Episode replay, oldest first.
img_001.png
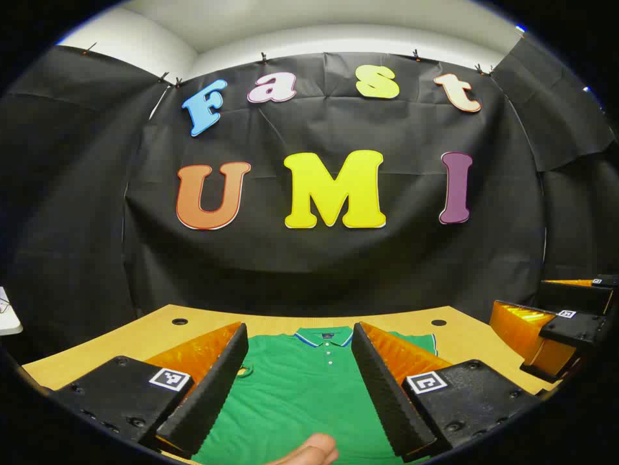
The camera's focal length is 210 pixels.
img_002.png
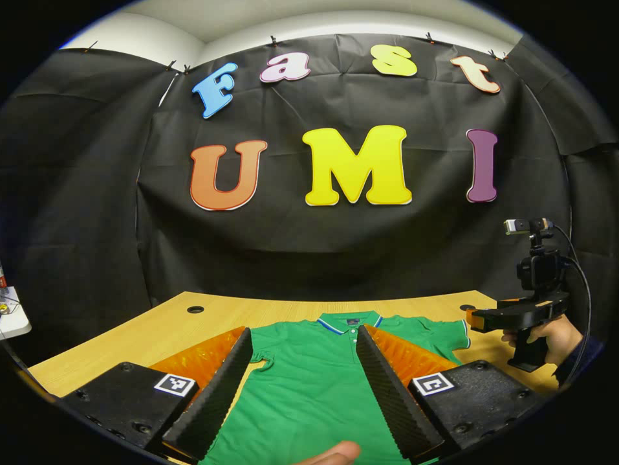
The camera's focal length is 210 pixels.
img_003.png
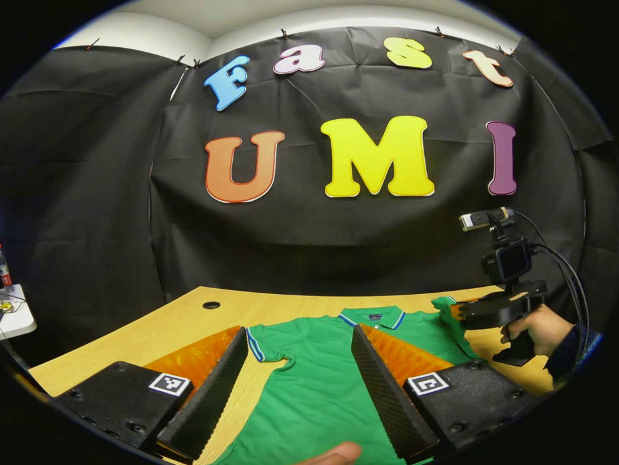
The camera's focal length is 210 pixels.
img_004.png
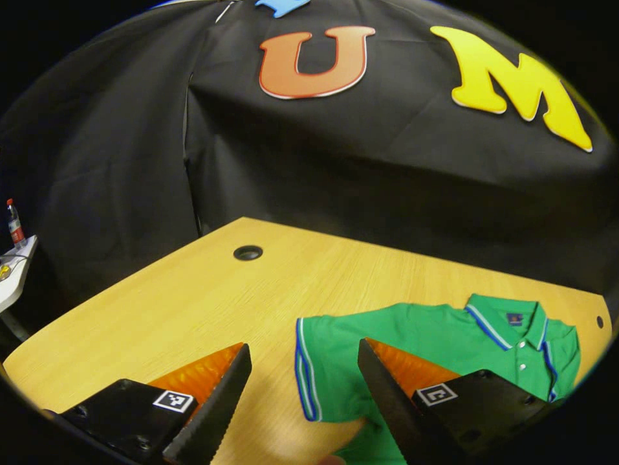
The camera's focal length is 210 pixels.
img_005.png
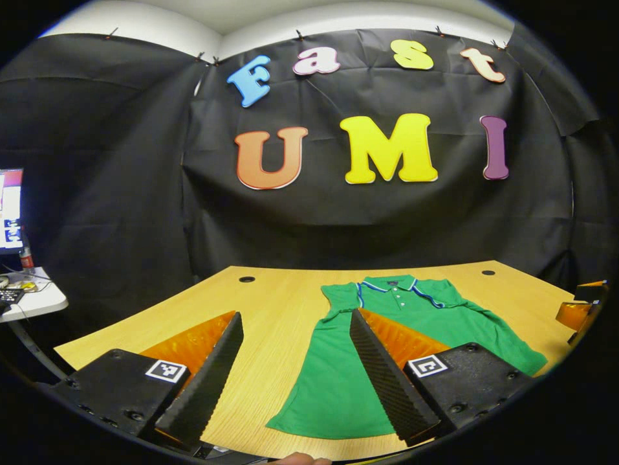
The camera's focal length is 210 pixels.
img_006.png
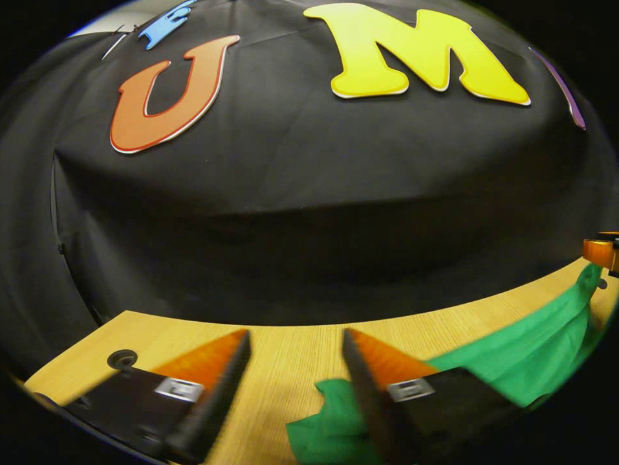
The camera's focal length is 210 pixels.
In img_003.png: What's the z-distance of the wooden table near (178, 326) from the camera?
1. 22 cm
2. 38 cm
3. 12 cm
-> 2
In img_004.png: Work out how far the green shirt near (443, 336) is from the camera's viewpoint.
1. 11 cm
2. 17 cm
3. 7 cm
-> 2
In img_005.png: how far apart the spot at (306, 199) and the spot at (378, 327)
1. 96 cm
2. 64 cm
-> 2
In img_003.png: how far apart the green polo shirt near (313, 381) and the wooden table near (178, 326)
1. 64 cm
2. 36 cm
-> 2
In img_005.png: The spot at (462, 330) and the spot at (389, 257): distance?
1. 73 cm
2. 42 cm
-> 2
